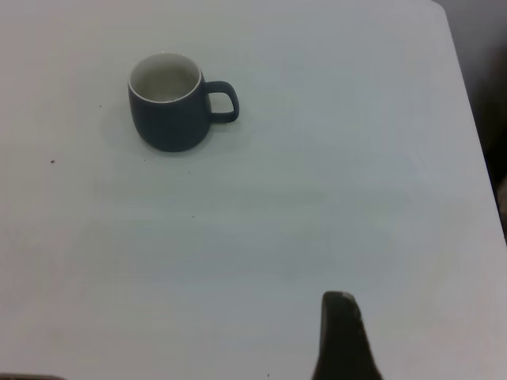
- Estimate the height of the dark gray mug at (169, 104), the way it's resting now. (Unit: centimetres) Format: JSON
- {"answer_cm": 8.1}
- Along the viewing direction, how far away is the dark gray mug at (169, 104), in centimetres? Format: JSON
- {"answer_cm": 50.9}
